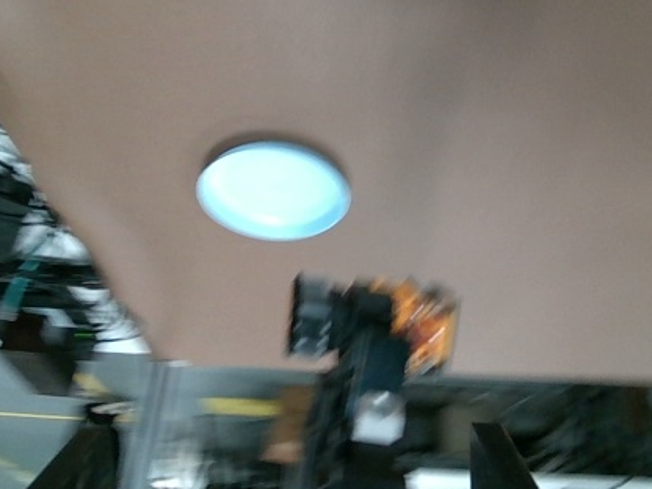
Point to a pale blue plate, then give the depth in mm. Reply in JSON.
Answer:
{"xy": [273, 191], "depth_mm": 781}

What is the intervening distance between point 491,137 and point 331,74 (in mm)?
198

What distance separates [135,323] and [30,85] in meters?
0.617

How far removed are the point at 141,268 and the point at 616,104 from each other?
73.0cm

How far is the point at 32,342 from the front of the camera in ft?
3.400

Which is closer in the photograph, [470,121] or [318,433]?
[318,433]

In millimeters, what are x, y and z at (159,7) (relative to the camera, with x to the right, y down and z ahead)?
(-155, -221, 553)

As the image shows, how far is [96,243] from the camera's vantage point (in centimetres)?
92.9

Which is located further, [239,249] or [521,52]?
[239,249]

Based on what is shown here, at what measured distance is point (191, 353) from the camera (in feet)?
4.220

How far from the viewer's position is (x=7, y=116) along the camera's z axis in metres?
0.697

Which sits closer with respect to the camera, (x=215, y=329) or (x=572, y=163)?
(x=572, y=163)

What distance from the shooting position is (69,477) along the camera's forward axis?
12.7cm

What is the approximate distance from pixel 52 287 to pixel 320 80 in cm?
64.0

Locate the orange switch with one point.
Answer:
[416, 323]

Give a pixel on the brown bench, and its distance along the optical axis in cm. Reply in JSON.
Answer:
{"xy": [580, 135], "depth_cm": 66.2}

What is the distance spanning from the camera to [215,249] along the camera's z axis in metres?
0.921

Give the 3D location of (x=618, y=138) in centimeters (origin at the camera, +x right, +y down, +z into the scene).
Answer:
(32.5, -11.8, 66.3)

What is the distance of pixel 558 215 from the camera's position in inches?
31.14

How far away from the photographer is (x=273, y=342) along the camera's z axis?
1.210m
